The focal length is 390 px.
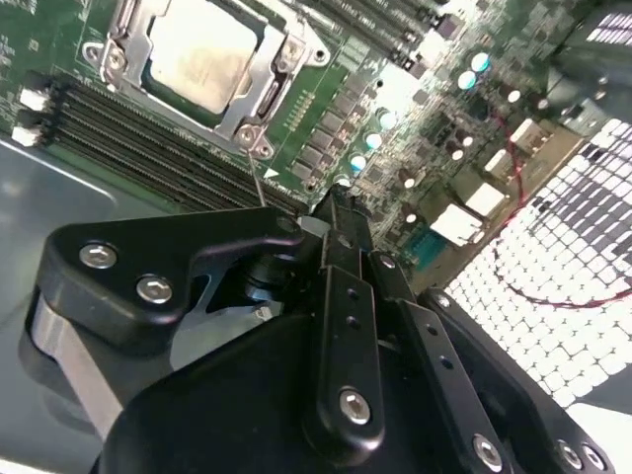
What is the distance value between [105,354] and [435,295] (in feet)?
0.292

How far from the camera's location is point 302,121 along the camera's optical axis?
20.3cm

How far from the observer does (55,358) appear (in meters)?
0.074

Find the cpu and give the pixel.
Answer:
[202, 54]

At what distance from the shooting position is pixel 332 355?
0.070m

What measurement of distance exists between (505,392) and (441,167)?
145mm

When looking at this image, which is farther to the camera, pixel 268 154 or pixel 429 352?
pixel 268 154

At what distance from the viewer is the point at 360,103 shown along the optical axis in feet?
0.648

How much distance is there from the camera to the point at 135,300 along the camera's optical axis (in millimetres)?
66

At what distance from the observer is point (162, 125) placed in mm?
204

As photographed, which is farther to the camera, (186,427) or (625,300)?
(625,300)

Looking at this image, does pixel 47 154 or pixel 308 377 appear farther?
pixel 47 154

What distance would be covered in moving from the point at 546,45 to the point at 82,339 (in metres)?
0.219

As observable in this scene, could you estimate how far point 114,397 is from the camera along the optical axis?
6.1 cm

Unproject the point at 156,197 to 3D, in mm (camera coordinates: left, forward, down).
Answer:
(90, 224, -22)

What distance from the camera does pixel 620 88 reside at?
160 millimetres

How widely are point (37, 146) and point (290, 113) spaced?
13.0cm

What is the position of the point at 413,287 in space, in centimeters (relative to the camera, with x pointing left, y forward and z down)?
(-5.9, 23.4, 3.1)
